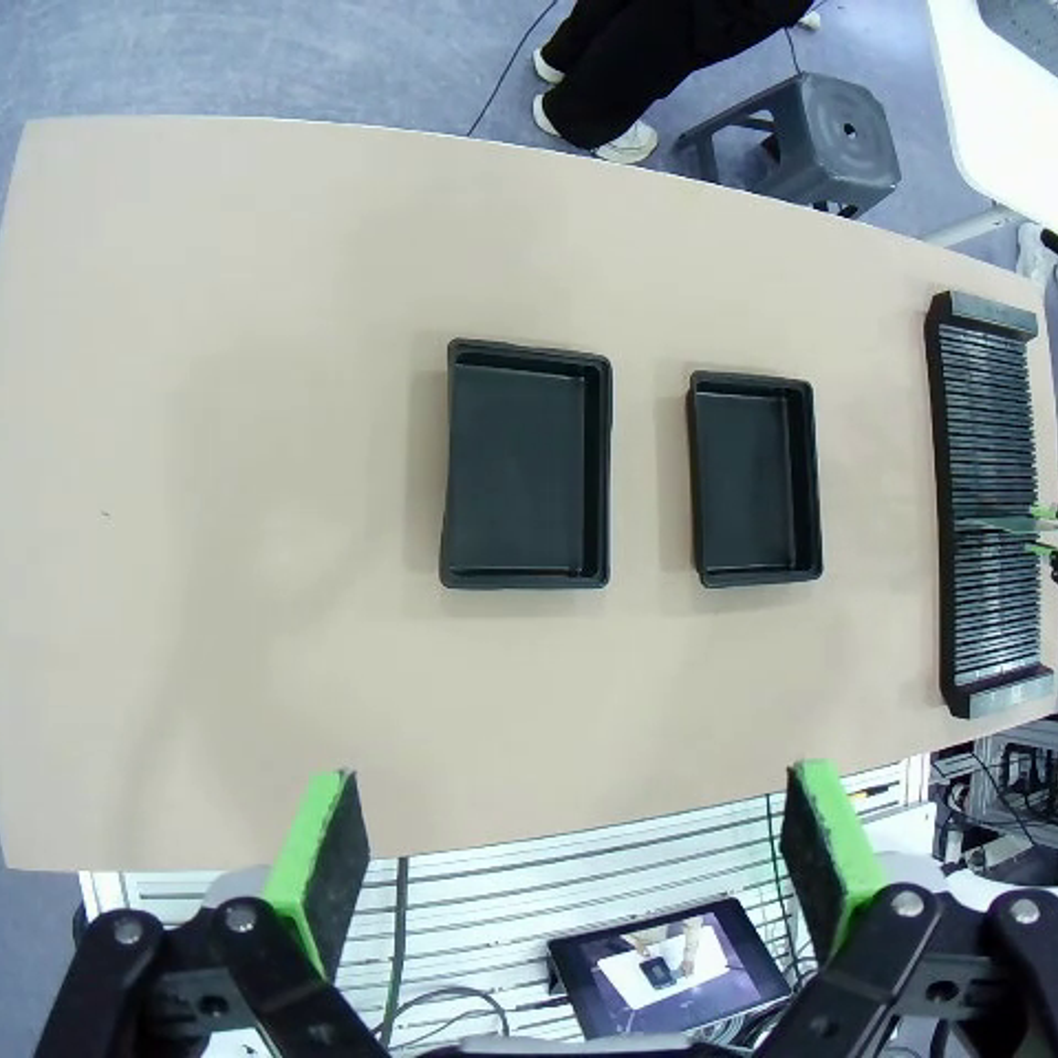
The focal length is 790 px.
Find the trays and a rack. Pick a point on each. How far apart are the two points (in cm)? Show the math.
Trays: pixel (525, 463), depth: about 64.1 cm
Rack: pixel (990, 508), depth: about 84.5 cm
Offset across the image: about 52.9 cm
Depth offset = 84.5 - 64.1 = 20.4 cm
Total distance = sqrt(offset across the image^2 + depth offset^2) = sqrt(52.9^2 + 20.4^2) = 56.7 cm
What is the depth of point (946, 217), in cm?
212.4
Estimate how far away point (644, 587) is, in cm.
68.4
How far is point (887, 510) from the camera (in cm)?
80.1
